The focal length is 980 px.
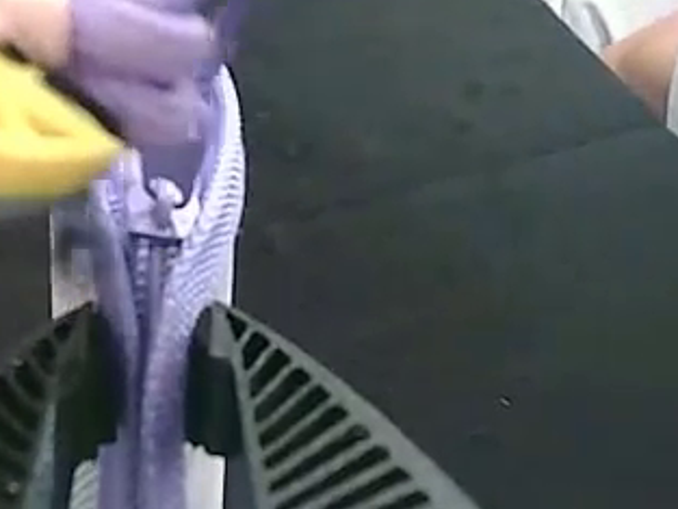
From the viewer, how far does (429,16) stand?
54.0cm

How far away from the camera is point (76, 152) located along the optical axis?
0.285 feet

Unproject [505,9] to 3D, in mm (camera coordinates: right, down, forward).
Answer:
(94, -139, 565)

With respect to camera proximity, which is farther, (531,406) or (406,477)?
(531,406)

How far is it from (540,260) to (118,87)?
14.88 inches

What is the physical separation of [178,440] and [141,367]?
0.037 feet

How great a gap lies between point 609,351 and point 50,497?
14.23 inches

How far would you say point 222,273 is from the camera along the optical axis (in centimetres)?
14.3

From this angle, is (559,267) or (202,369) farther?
(559,267)

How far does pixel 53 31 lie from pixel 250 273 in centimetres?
31.3

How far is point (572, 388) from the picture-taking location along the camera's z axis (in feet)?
1.366

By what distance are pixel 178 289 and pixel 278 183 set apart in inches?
11.78

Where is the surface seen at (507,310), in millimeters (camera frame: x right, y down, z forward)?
(70, 23, 430)

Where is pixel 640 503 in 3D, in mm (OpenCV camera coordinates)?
(111, 92, 395)

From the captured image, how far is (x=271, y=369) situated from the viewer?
12.4cm

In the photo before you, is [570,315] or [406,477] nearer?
[406,477]

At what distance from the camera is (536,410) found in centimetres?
40.4

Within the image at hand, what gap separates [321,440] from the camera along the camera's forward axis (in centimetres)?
10.8

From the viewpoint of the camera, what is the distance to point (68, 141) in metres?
0.086

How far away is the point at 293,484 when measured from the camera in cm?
10.2

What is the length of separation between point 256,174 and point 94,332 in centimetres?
30.8

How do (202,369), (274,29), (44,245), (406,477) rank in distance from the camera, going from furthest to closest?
(274,29), (44,245), (202,369), (406,477)

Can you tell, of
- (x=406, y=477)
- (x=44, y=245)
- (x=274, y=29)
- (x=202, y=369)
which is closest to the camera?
(x=406, y=477)
